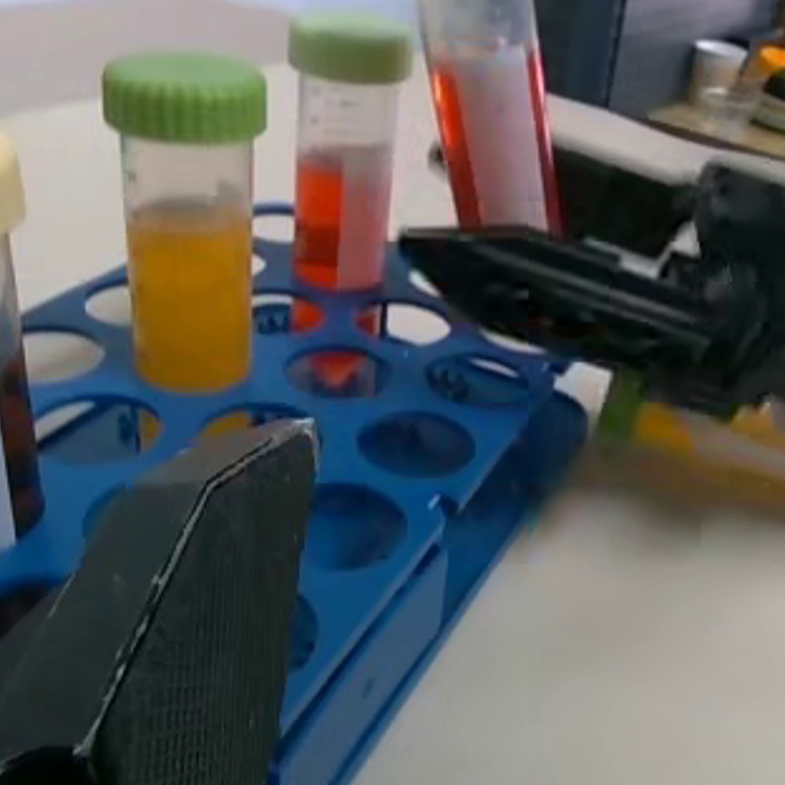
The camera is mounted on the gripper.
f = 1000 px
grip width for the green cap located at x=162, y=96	34 mm.
